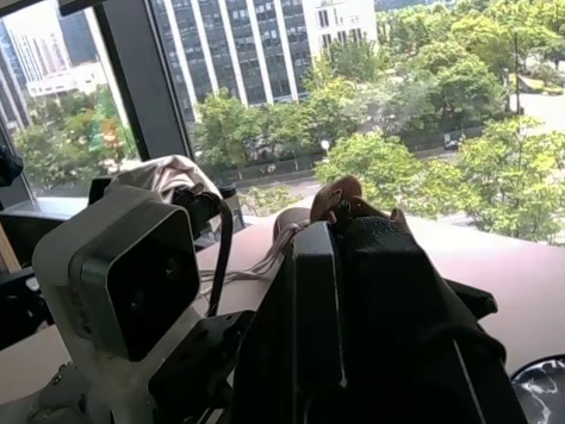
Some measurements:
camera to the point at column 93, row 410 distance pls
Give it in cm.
18
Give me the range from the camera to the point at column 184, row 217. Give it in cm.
18
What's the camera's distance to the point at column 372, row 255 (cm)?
7
